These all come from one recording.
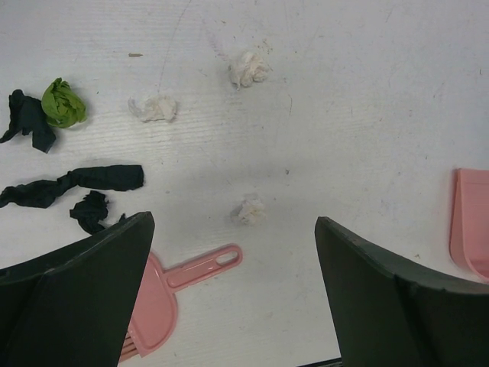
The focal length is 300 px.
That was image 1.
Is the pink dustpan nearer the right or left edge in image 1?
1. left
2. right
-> 2
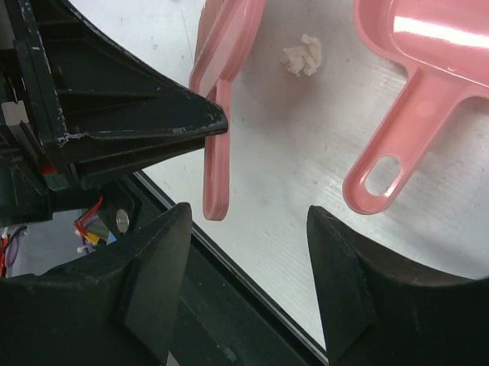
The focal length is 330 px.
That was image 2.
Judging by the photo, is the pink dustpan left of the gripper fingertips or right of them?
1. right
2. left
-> 1
